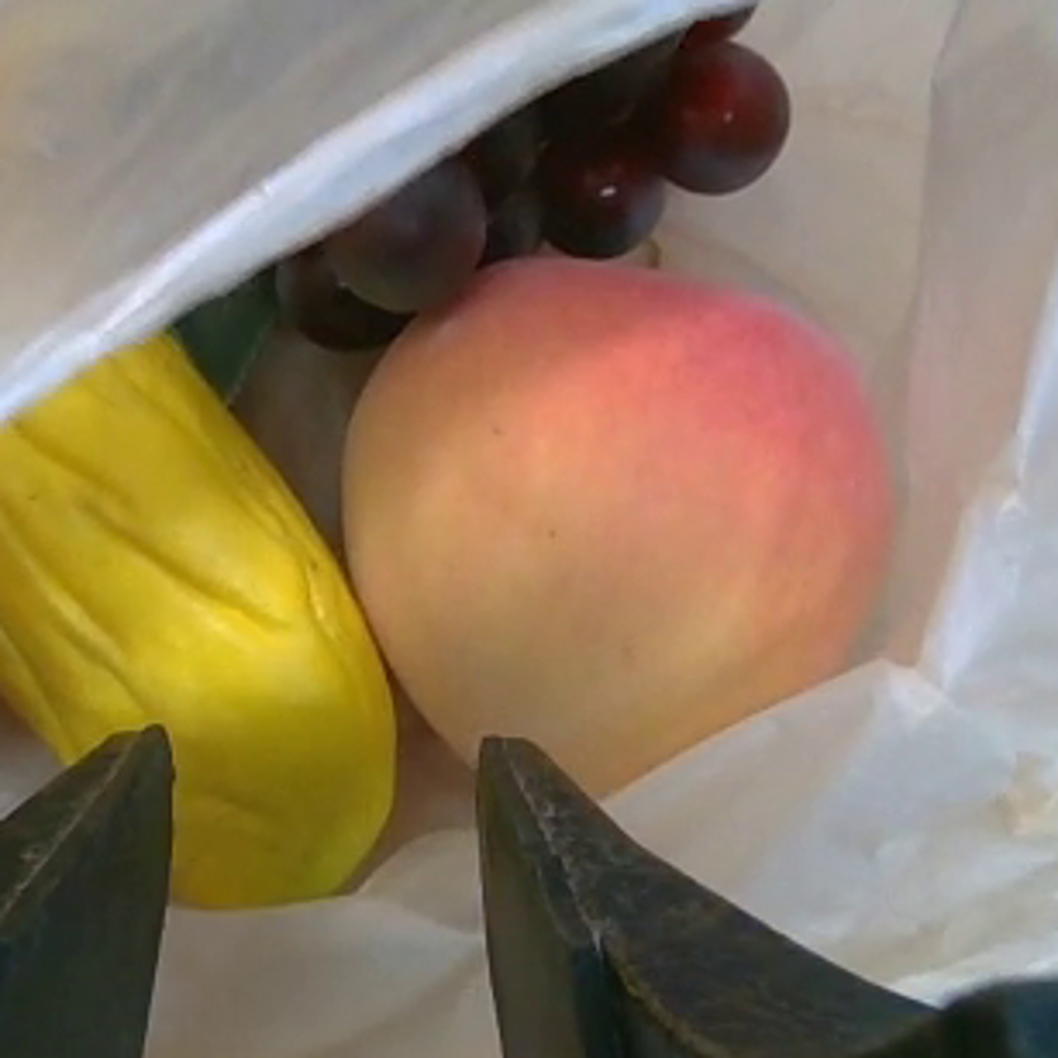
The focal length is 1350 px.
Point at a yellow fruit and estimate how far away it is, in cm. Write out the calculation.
Position in the image: (115, 549)
Endpoints: (50, 741), (315, 533)
Apparent size = √((315 - 50)² + (741 - 533)²) = 337 px
Actual size ≈ 4.3 cm
Depth = focal length × actual size / apparent size = 1350 × 4.3 / 337 = 17.2 cm
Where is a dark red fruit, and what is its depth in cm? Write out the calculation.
Position in the image: (721, 118)
Endpoints: (664, 89), (778, 153)
Apparent size = √((778 - 664)² + (153 - 89)²) = 131 px
Actual size ≈ 1.9 cm
Depth = focal length × actual size / apparent size = 1350 × 1.9 / 131 = 19.6 cm
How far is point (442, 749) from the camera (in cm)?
20.0
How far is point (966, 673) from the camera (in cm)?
21.2
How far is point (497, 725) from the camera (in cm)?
17.3
